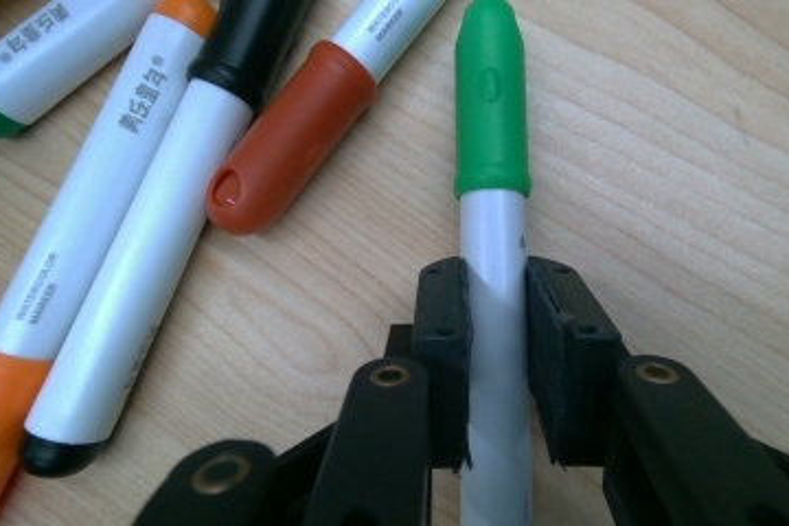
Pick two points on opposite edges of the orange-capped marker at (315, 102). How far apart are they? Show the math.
True size ≈ 1.6 cm
Edges: (289, 81), (349, 128)
Apparent size = √((349 - 289)² + (128 - 81)²) = 76 px
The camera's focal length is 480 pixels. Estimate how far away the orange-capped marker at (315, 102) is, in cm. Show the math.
Depth = focal length · true size / apparent size = 480 · 1.6 / 76 = 10.1 cm
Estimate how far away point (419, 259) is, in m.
0.113
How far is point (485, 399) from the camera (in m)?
0.083
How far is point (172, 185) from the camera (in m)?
0.102
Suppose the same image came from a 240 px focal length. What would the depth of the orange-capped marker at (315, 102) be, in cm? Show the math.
Depth = focal length · true size / apparent size = 240 · 1.6 / 76 = 5.1 cm
